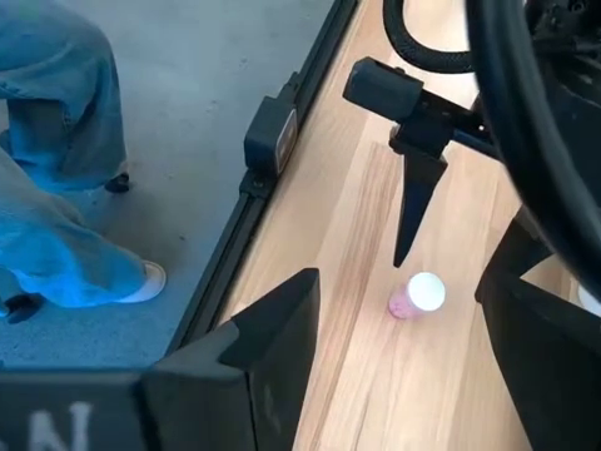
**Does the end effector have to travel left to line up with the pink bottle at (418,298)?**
No.

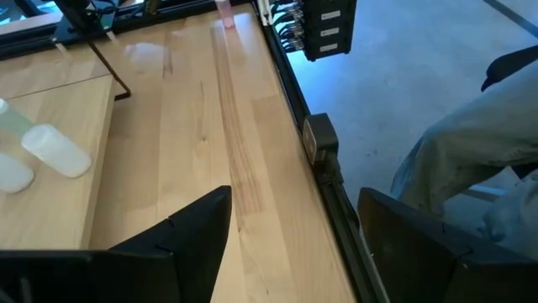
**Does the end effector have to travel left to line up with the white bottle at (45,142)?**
Yes.

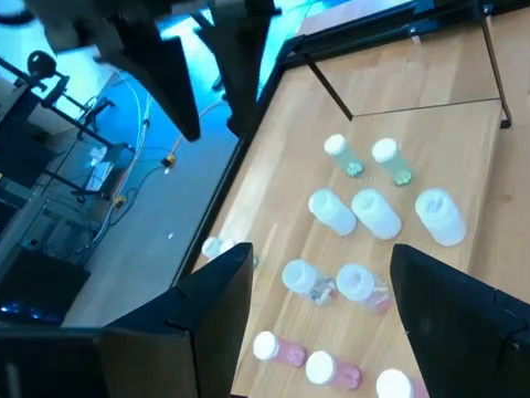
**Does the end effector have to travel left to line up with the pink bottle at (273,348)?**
Yes.

